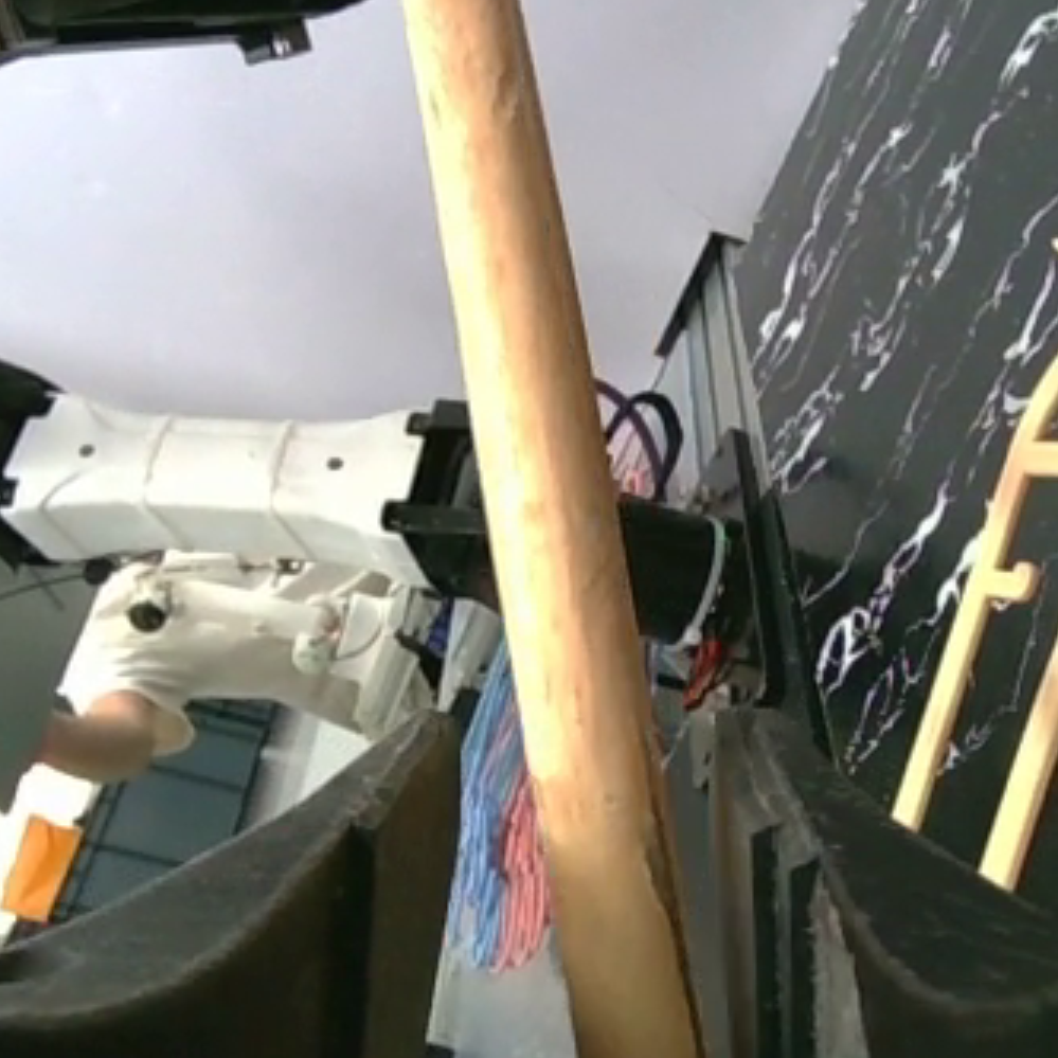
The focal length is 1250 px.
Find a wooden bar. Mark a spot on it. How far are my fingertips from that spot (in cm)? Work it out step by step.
Where the fingertips would meet: at (585, 725), depth ≈ 14.9 cm
Wooden bar: at (570, 627), depth ≈ 11.9 cm
Forward = object depth - fingertip depth = 11.9 - 14.9 = -3.0 cm
Right of the fingertips ≈ 0.0 cm
Down from the fingertips ≈ -1.3 cm
Distance = √(forward² + right² + down²) = √((-3.0)² + 0.0² + (-1.3)²) = 3.3 cm
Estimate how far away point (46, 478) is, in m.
0.545
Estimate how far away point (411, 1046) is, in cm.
11.4
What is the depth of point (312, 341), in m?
0.824
